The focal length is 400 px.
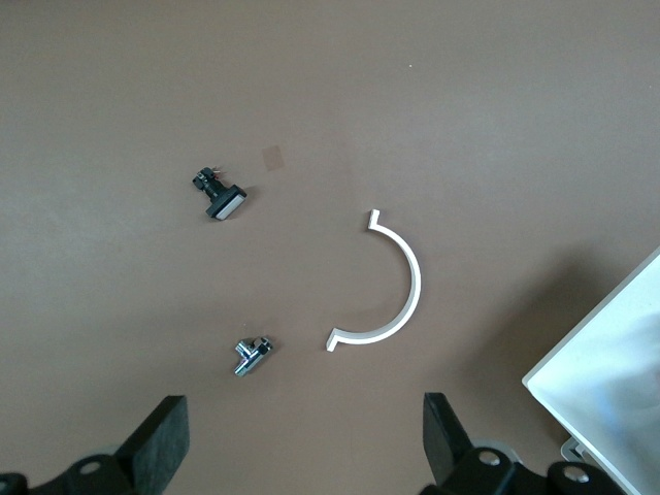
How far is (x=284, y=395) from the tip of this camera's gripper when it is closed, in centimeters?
40.7

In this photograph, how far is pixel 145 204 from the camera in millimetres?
519

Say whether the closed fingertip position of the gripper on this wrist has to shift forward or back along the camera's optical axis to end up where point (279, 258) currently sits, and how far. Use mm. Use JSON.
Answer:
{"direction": "forward", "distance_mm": 366}

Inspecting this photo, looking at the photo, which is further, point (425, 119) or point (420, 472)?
point (420, 472)

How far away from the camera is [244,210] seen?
523 millimetres

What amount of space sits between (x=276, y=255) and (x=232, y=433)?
254mm

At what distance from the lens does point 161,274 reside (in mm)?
527

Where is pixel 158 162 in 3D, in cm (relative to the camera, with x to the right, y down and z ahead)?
(-22.6, -11.6, 51.5)

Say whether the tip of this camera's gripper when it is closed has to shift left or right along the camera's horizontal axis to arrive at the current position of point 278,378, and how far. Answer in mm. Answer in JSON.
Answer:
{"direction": "left", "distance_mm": 63}

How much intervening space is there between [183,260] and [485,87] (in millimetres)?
458

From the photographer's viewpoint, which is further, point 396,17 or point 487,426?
point 487,426

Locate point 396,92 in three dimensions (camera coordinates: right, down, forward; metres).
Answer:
(0.082, -0.207, 0.517)

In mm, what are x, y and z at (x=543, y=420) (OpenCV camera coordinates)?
(297, 237, 557)

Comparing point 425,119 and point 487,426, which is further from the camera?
point 487,426

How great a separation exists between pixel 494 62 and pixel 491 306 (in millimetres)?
324

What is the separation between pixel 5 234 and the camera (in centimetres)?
51.6

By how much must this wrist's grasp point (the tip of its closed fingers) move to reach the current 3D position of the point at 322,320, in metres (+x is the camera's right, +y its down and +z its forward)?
(-0.004, 0.029, 0.374)

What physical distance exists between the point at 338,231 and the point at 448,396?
0.28 meters

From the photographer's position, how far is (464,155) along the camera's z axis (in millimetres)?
527

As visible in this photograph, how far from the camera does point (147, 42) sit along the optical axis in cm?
50.2

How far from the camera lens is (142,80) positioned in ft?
1.66

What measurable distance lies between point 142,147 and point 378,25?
34.3 cm

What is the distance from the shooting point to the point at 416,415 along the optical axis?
553 millimetres

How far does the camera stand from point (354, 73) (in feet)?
1.69

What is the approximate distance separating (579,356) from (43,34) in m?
0.76
